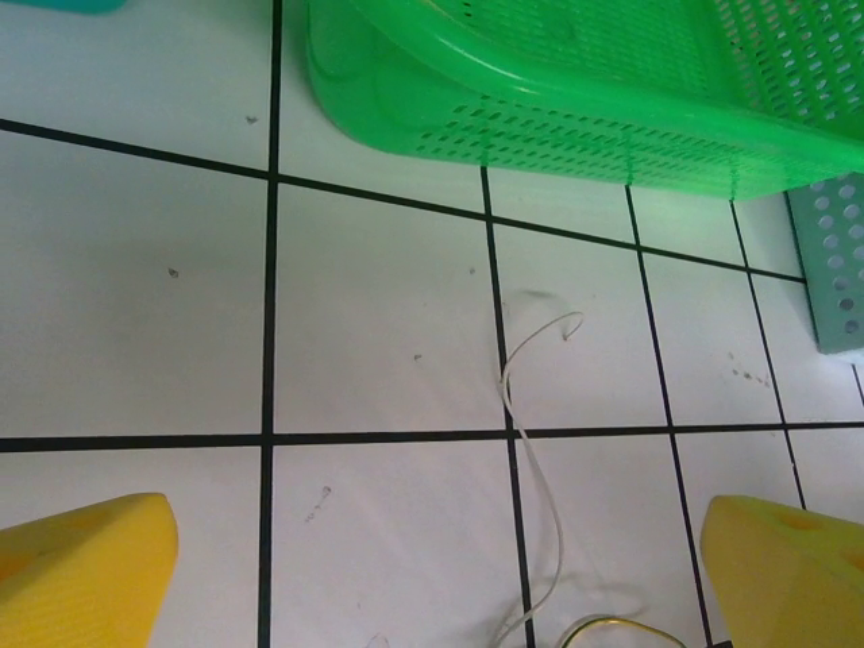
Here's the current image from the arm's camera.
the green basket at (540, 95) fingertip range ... 12.1 cm
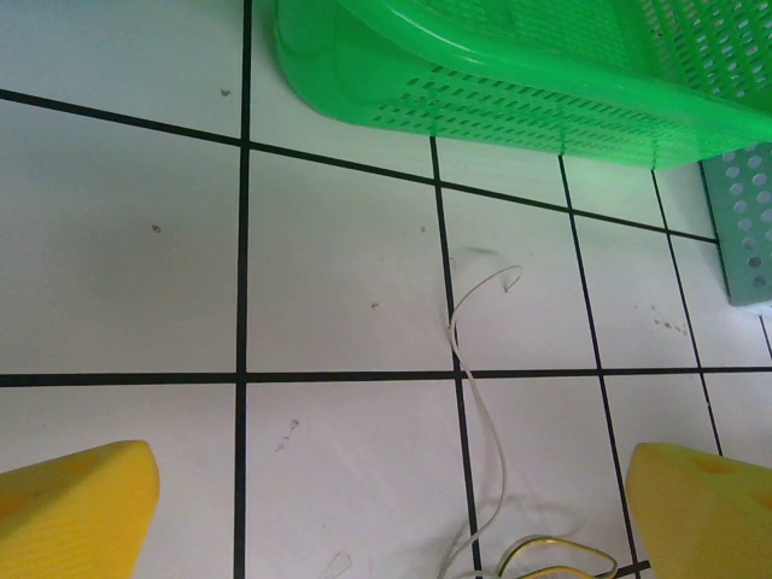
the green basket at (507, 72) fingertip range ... 13.2 cm
